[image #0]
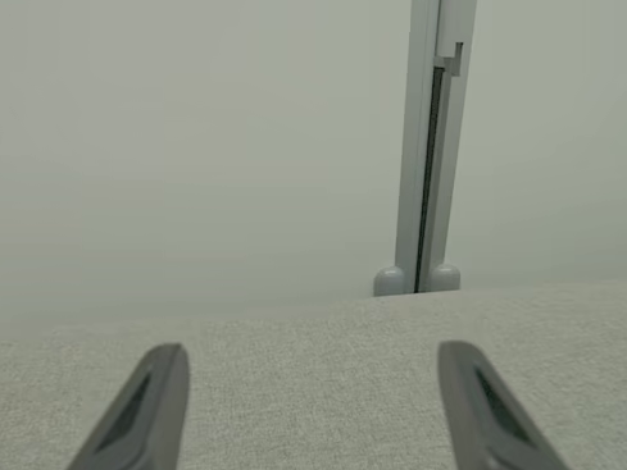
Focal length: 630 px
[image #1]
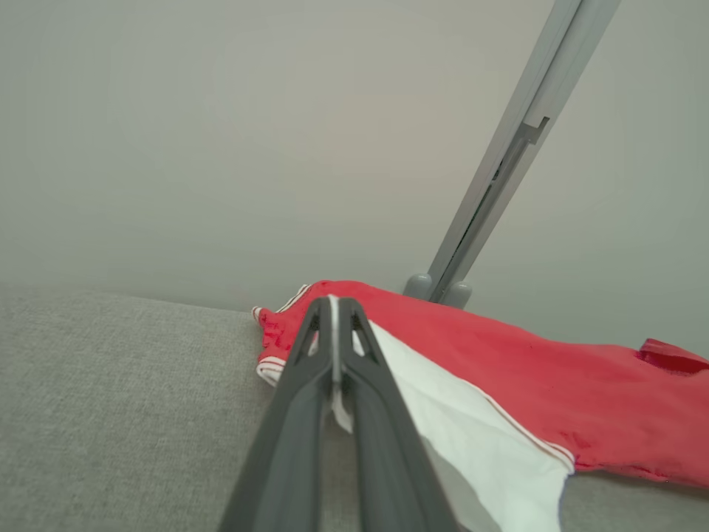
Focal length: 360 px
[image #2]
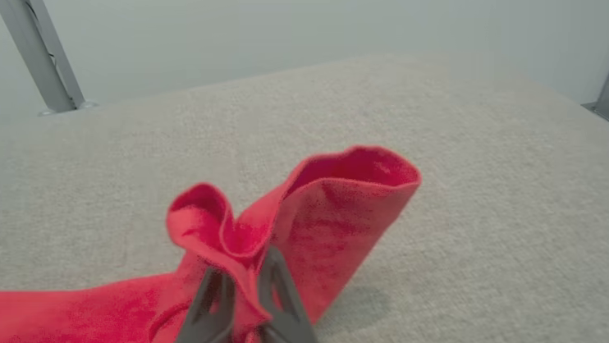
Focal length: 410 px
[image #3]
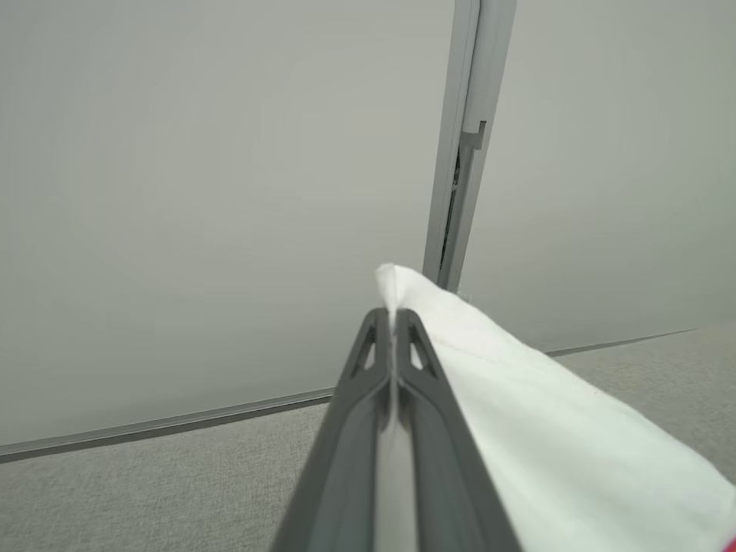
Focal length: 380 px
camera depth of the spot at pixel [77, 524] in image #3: 182 mm
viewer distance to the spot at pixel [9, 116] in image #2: 615 mm
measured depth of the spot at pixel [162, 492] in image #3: 198 mm
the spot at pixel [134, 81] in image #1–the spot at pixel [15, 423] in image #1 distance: 322 mm
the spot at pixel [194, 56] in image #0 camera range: 676 mm
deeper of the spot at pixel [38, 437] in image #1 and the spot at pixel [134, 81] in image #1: The spot at pixel [134, 81] in image #1
